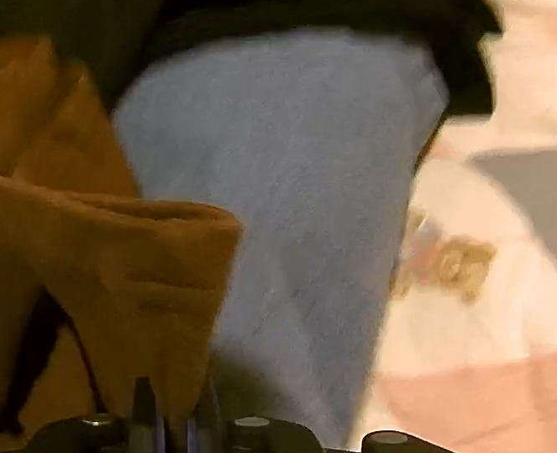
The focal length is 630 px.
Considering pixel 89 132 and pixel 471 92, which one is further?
pixel 471 92

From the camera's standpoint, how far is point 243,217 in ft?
0.788

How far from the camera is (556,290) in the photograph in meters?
0.298

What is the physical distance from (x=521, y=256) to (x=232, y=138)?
0.165 metres

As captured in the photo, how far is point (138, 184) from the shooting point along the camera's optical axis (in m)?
0.257

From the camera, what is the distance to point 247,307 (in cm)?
22.7

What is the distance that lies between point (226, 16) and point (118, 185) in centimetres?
11.8

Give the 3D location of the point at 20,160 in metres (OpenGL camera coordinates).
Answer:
(-0.103, 0.027, -0.235)

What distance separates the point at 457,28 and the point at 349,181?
0.133 m

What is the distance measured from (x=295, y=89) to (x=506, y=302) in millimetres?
149

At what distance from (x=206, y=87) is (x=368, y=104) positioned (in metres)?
0.078

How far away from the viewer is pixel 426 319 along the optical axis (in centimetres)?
31.1

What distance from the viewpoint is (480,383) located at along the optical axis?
289 millimetres

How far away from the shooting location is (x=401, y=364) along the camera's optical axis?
30.3cm

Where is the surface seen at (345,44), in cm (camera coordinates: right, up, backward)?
(3.6, 9.2, -30.8)

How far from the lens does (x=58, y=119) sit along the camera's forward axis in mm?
252

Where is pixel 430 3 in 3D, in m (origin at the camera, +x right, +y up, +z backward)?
(0.089, 0.125, -0.332)

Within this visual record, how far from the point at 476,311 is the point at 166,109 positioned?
18.2 cm

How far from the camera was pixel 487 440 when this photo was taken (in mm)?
273
